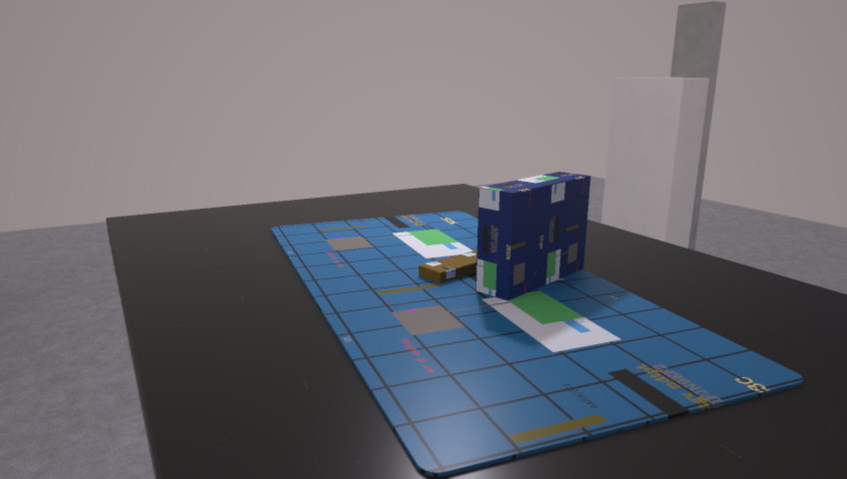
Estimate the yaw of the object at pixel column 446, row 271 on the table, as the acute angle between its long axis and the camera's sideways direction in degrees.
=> 42 deg
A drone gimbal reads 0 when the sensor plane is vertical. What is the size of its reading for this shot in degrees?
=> 15 deg
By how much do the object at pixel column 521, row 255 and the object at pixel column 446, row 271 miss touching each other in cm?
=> 3.2 cm
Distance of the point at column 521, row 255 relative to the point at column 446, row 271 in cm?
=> 8.3 cm
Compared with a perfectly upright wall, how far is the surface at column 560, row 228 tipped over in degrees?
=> 0 deg
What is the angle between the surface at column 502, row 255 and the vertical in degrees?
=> 0 deg
